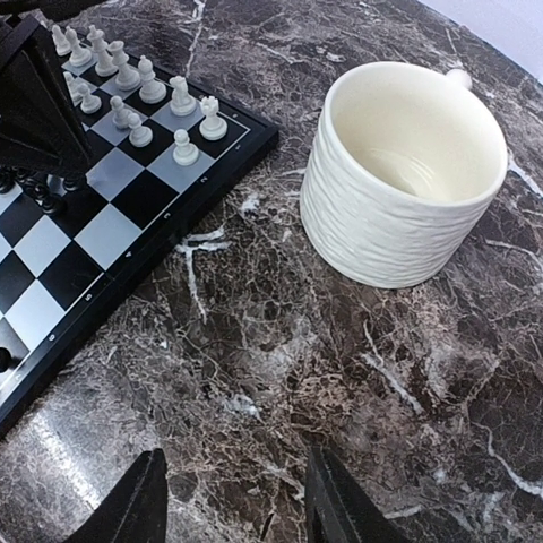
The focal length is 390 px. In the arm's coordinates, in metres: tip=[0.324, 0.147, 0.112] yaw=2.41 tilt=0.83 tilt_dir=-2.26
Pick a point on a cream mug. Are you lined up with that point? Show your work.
Cream mug: at (407, 169)
Where the gripper would land if it went straight down: (246, 445)
Error right in the picture ≈ 0.099 m
Error up in the picture ≈ 0.148 m
Picture right, in the arm's axes = (cos(yaw), sin(yaw)) = (cos(2.41), sin(2.41)) = (-0.744, 0.668)
Picture up, in the arm's axes = (-sin(yaw), cos(yaw)) = (-0.668, -0.744)
Move = error right · picture right + error up · picture up = 0.099 · (-0.744, 0.668) + 0.148 · (-0.668, -0.744) = (-0.173, -0.044) m
New position = tip + move = (0.324, 0.147) + (-0.173, -0.044) = (0.151, 0.103) m
Length of the move = √((-0.173)² + (-0.044)²) = 0.179 m
Lined up (within 0.02 m)? 0.179 ≥ 0.02, so no
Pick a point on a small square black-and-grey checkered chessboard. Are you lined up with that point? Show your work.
Small square black-and-grey checkered chessboard: at (27, 282)
Where the gripper would land if it went straight down: (246, 445)
Error right in the picture ≈ -0.131 m
Error up in the picture ≈ 0.088 m
Picture right, in the arm's axes = (cos(yaw), sin(yaw)) = (cos(2.41), sin(2.41)) = (-0.744, 0.668)
Picture up, in the arm's axes = (-sin(yaw), cos(yaw)) = (-0.668, -0.744)
Move = error right · picture right + error up · picture up = -0.131 · (-0.744, 0.668) + 0.088 · (-0.668, -0.744) = (0.039, -0.153) m
New position = tip + move = (0.324, 0.147) + (0.039, -0.153) = (0.363, -0.006) m
Length of the move = √(0.039² + (-0.153)²) = 0.158 m
Lined up (within 0.02 m)? 0.158 ≥ 0.02, so no
